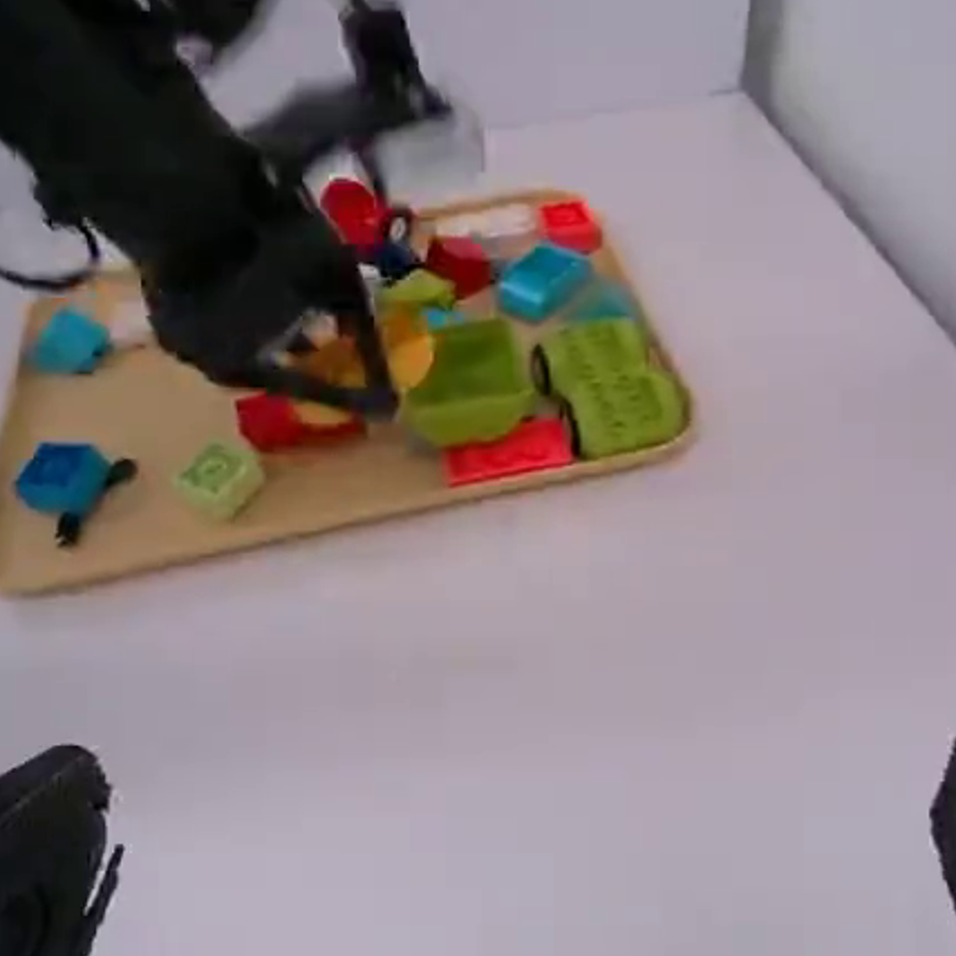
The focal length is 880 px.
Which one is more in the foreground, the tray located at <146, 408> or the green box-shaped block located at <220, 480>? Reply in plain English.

The green box-shaped block is in front.

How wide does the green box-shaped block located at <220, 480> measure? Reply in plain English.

Looks like 3.9 cm.

